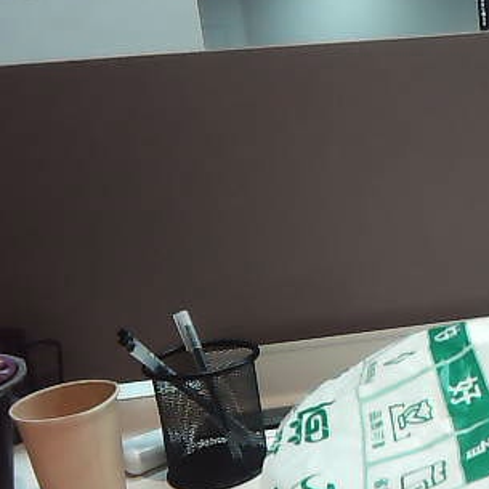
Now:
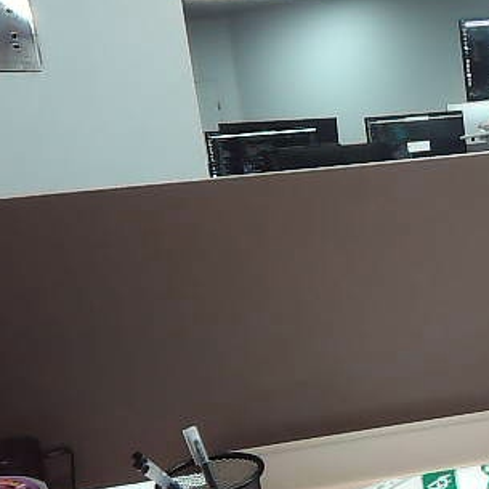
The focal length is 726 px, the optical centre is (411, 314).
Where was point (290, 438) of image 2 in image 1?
[287, 339]
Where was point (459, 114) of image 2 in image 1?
hidden
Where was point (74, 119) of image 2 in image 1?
[73, 43]
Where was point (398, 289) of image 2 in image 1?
[405, 181]
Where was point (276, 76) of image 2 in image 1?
[284, 18]
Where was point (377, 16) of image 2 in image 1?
out of view
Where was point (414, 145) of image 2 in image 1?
hidden
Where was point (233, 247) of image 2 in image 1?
[228, 129]
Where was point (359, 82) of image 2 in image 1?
[370, 26]
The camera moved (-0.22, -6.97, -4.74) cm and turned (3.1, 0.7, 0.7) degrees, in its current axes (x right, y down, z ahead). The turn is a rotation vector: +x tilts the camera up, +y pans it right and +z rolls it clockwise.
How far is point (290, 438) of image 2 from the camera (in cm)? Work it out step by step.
Match in image 1: (287, 339)
Lens distortion: small
Without the rotation = (287, 339) rotated by (-3.1, -0.7, -0.7) degrees = (278, 380)
Disparity in y = 380 - 438 = -58 px
Pixels from centre = 380 - 314 = 66 px
Depth = (focal length * move down - pixels from centre * move ahead) / disparity = (726 * (-6.97) - 66 * (-4.74)) / (-58) = (-5060.22 - (-312.84)) / (-58) = -4747.38 / (-58) = 81.9 cm
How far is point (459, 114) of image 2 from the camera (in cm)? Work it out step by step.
Match in image 1: hidden, so can't triangulate
Depth ≈ 437.4 cm
